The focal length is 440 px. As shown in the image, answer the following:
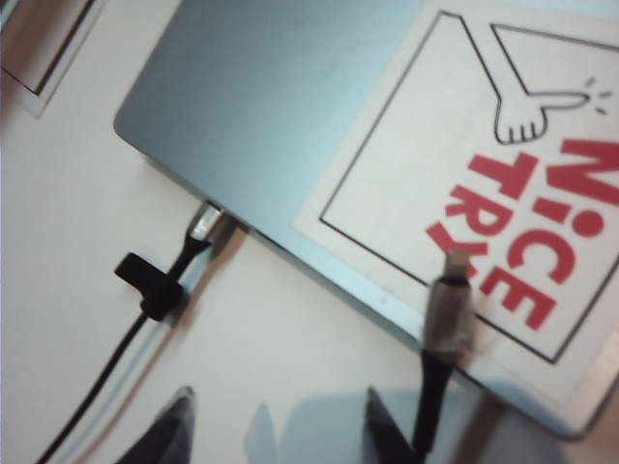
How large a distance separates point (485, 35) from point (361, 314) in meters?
0.095

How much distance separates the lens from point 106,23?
0.300m

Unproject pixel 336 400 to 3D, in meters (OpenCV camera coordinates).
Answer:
(0.006, 0.055, 0.145)

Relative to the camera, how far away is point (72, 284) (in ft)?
0.775

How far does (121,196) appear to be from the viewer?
0.777ft

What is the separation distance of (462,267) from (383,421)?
1.65 inches

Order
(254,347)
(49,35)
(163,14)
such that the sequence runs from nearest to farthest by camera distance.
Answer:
(254,347) < (163,14) < (49,35)

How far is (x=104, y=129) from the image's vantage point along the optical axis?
0.866ft

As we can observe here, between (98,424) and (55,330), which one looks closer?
(98,424)

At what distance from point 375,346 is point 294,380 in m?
0.033

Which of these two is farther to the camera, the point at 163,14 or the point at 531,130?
the point at 163,14

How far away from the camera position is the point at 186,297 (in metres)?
0.192

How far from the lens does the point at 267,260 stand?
0.575 ft

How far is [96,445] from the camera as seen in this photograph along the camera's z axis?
19.4 cm

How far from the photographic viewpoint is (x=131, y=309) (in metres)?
0.207

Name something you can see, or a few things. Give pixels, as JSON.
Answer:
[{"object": "black tie", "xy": [150, 284]}]

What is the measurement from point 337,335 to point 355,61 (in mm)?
96

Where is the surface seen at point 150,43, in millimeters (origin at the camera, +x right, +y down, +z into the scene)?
(-101, -115, 266)
